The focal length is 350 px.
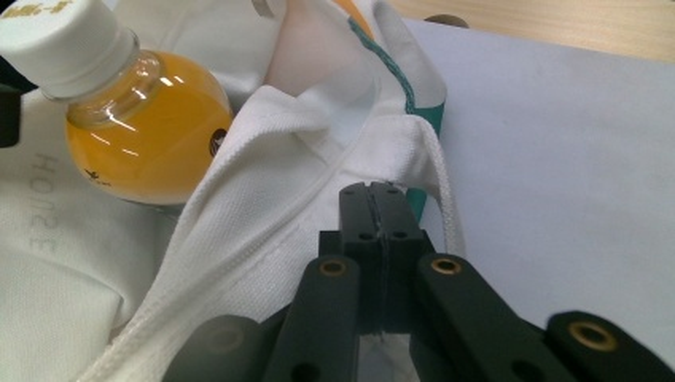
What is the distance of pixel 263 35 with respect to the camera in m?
0.180

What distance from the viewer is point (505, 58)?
27.1 centimetres

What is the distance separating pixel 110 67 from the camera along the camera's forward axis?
101mm

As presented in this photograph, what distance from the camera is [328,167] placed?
0.142m

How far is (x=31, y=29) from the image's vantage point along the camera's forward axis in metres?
0.091

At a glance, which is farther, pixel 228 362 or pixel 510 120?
pixel 510 120

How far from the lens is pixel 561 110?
9.48 inches

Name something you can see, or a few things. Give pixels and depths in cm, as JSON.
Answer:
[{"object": "bag", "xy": [271, 215], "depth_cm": 11.1}, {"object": "bottle", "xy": [147, 139], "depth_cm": 11.3}]

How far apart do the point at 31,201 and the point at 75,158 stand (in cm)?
5.1

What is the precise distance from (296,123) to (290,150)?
10 millimetres

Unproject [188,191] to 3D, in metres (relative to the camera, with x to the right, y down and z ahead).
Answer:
(-0.048, 0.000, 0.111)

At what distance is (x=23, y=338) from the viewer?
0.148 meters

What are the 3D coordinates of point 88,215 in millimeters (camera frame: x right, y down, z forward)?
(-114, 12, 158)

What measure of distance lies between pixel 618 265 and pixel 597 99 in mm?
119

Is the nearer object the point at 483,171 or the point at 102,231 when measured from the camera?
the point at 102,231

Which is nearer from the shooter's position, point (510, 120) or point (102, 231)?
point (102, 231)

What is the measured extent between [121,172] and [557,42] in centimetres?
34.1

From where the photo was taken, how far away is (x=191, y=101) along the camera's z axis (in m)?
0.120
